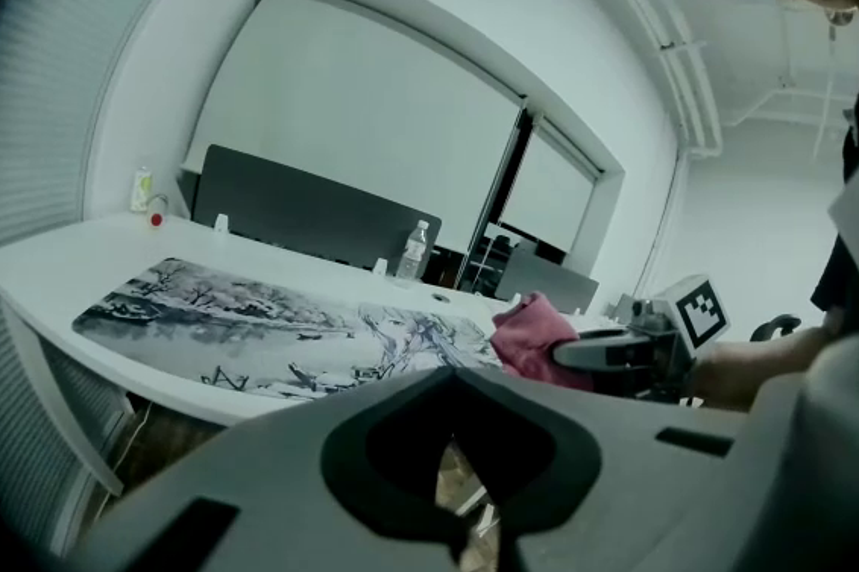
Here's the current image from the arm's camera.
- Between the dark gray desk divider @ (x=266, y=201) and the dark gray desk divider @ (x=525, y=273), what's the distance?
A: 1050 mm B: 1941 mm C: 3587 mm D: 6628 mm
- A
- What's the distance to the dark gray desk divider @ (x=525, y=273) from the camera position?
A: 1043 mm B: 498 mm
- A
